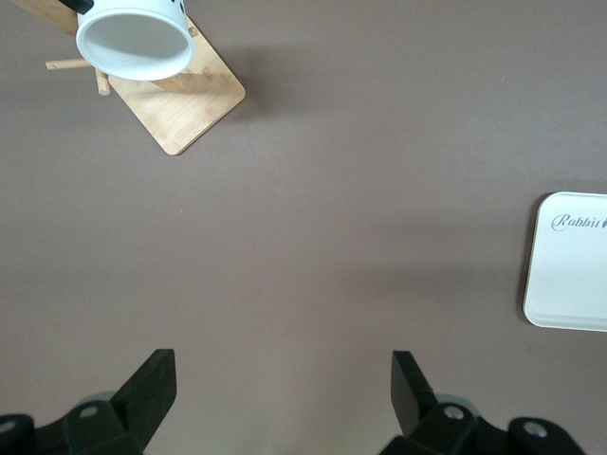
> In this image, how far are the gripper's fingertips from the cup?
0.314 metres.
